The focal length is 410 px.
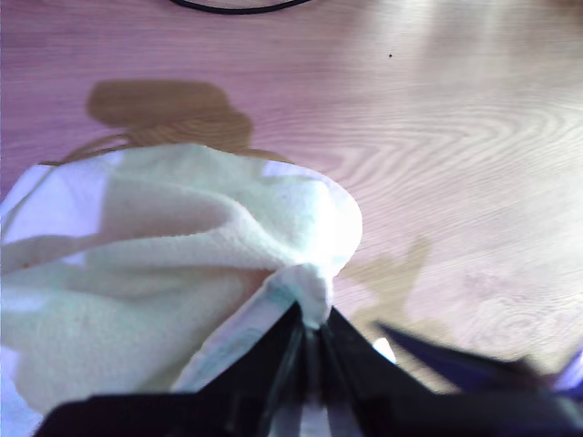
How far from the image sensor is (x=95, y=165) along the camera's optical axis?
28.0cm

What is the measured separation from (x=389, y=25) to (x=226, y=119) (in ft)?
0.607

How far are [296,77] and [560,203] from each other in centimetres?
30.6

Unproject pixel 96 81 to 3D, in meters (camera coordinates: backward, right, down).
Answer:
(-0.296, -0.144, -0.102)

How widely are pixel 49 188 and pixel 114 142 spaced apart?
5.3 centimetres

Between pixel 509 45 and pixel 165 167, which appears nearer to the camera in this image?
pixel 165 167

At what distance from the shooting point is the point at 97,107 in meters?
0.295

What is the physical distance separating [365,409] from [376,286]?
0.289 m

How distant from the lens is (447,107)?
1.306ft

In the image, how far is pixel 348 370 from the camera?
0.286ft

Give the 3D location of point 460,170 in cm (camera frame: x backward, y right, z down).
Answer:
(-39.5, 15.6, -5.1)

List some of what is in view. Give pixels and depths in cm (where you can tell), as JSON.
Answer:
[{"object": "towel", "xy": [183, 264]}, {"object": "bench", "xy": [455, 137], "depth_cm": 39.8}]

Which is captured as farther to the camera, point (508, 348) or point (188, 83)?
point (508, 348)

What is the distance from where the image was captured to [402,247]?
36.5 cm

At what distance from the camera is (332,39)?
14.35 inches

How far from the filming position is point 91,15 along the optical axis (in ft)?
0.984

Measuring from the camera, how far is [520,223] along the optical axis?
412mm

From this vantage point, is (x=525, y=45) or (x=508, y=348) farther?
(x=525, y=45)
